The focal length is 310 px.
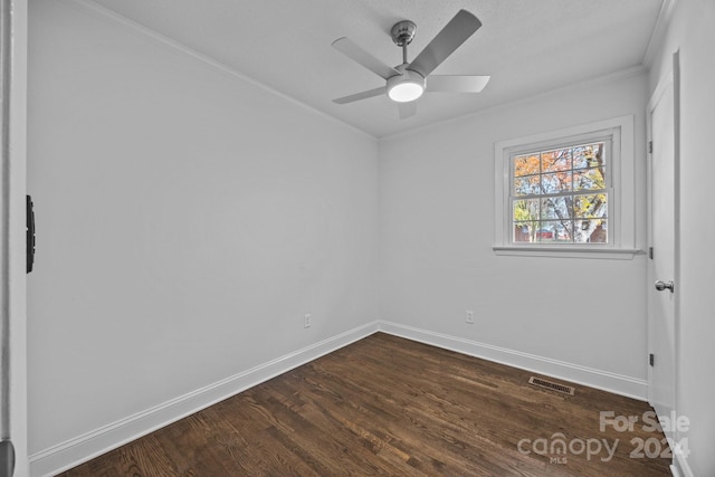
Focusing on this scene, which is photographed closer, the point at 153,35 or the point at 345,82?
the point at 153,35

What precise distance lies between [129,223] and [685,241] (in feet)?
9.84

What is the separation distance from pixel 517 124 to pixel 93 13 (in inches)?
127

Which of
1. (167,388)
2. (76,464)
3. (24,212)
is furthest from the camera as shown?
(167,388)

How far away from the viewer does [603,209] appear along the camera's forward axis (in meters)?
2.58

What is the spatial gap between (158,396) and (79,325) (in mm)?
667

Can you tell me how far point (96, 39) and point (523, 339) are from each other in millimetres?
3822

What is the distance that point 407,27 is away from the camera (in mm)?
1868

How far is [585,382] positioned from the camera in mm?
2561

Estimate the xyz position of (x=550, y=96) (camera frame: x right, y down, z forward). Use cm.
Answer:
(169, -124, 275)

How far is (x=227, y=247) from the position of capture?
2.42 meters

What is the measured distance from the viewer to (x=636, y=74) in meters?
2.36

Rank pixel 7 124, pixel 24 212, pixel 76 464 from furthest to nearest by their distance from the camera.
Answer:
1. pixel 76 464
2. pixel 24 212
3. pixel 7 124

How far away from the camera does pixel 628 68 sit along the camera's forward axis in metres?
2.36

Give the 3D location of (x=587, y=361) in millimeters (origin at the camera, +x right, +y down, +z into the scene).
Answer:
(1887, 1010, 2572)

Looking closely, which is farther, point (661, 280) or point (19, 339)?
point (661, 280)

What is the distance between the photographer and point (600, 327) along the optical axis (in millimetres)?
2523

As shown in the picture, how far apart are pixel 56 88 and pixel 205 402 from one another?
2131mm

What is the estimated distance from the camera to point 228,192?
2.42 m

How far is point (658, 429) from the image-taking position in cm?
197

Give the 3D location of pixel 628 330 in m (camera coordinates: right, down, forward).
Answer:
(2.09, 0.71, 2.41)

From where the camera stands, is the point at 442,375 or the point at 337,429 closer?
the point at 337,429

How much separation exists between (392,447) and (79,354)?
1850 millimetres
